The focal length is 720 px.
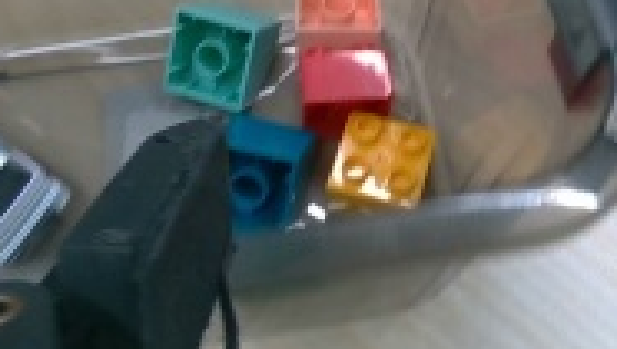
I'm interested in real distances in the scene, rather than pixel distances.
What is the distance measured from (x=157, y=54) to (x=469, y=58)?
0.419 feet

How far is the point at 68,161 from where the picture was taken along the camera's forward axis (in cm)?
27.5

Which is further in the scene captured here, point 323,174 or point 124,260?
point 323,174

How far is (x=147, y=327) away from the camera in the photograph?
74mm

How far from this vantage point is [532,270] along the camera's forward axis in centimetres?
25.5

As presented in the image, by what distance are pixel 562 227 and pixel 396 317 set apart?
0.425ft

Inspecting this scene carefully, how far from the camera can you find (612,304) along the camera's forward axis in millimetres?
249

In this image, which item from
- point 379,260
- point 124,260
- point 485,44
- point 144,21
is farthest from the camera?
point 144,21

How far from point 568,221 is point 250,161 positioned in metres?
0.135

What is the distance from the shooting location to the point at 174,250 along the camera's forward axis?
8.0cm

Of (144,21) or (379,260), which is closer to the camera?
(379,260)

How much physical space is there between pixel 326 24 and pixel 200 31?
0.047 m

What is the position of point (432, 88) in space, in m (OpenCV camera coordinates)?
(0.048, -0.033, 0.273)

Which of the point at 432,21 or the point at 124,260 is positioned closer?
the point at 124,260

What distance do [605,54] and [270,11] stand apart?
18.3 cm

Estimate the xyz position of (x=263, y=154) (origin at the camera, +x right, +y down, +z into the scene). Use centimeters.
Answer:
(-1.4, -0.7, 24.1)

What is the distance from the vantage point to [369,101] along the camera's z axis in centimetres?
24.8

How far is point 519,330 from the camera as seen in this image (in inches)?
9.73

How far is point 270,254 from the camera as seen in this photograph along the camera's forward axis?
0.125 metres

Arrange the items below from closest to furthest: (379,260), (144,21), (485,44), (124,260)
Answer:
(124,260) < (379,260) < (485,44) < (144,21)

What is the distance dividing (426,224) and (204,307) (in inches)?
1.94

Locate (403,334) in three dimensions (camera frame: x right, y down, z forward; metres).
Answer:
(0.033, 0.054, 0.248)

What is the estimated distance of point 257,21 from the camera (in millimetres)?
264
